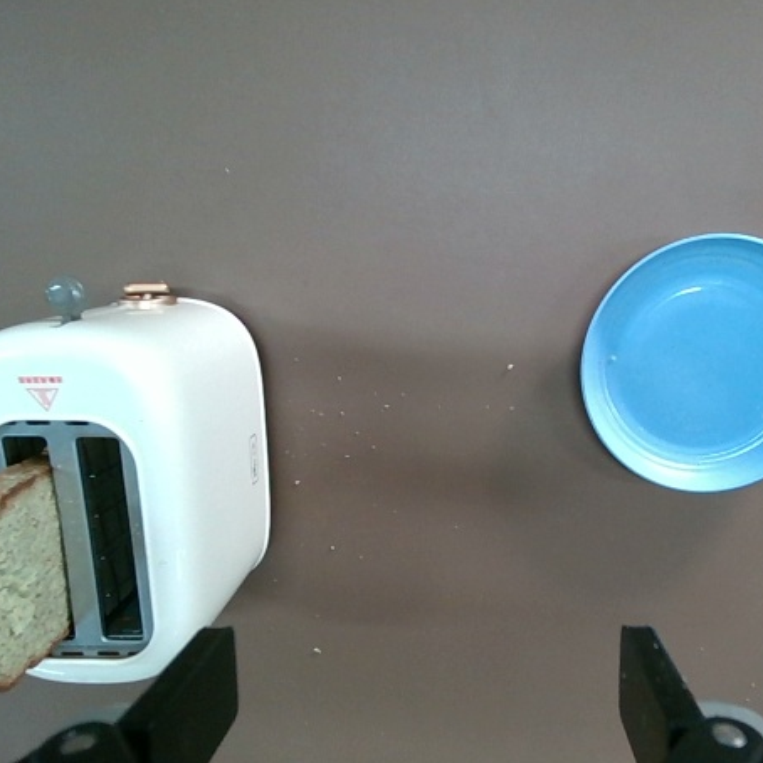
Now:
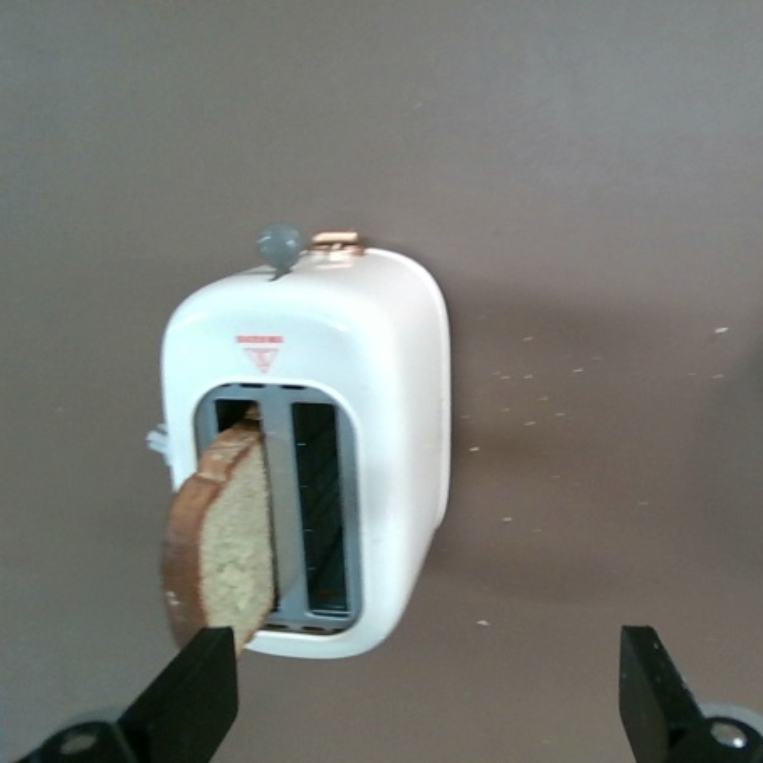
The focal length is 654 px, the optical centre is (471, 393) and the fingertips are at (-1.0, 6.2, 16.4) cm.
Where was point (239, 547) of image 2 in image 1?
[18, 573]
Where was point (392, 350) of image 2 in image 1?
[173, 386]
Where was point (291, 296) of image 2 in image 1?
[70, 340]
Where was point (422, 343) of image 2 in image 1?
[219, 382]
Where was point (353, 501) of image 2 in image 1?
[139, 527]
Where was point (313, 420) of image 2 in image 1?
[103, 454]
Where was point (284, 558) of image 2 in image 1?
[77, 586]
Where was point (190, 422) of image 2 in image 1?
out of view
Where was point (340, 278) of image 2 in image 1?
[128, 323]
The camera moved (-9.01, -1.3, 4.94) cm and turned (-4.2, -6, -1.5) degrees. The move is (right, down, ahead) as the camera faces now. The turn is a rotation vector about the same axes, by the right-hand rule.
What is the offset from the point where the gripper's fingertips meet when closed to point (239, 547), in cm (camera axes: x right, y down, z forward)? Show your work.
Same point in image 1: (18, 573)
Lens distortion: small
With the camera's turn undone = (18, 573) rotated by (4.2, 6, 1.5) degrees = (115, 503)
Shift in x = 115 − 239 = -124 px
Pixels from centre = 115 − 471 = -356 px
Depth = (focal length × move right − pixels from centre × move ahead) ÷ shift = (654 × (-9.01) − (-356) × 4.94) ÷ (-124) = (-5892.54 − (-1758.64)) ÷ (-124) = -4133.9 ÷ (-124) = 33.3 cm
Right of the camera = (x − centre x) × depth ÷ focal length = (239 − 471) × 33.3 ÷ 654 = -11.8 cm
Down from the camera = (y − centre y) × depth ÷ focal length = (547 − 393) × 33.3 ÷ 654 = 7.8 cm
From the fingertips = (right, down, depth) − fingertips = (-11.8, 7.8, 33.3) − (-1.0, 6.2, 16.4) = (-10.8, 1.6, 16.9) cm
Is that point where the fingertips would close? no
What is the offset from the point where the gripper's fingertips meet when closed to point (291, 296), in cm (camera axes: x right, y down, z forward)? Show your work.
Same point in image 1: (70, 340)
Lens distortion: small
With the camera's turn undone = (70, 340) rotated by (4.2, 6, 1.5) degrees = (158, 286)
Shift in x = 158 − 291 = -133 px
Pixels from centre = 158 − 471 = -313 px
Depth = (focal length × move right − pixels from centre × move ahead) ÷ shift = (654 × (-9.01) − (-313) × 4.94) ÷ (-133) = (-5892.54 − (-1546.22)) ÷ (-133) = -4346.32 ÷ (-133) = 32.7 cm
Right of the camera = (x − centre x) × depth ÷ focal length = (291 − 471) × 32.7 ÷ 654 = -9.0 cm
Down from the camera = (y − centre y) × depth ÷ focal length = (296 − 393) × 32.7 ÷ 654 = -4.9 cm
From the fingertips = (right, down, depth) − fingertips = (-9.0, -4.9, 32.7) − (-1.0, 6.2, 16.4) = (-8.0, -11.1, 16.3) cm
Is that point where the fingertips would close? no
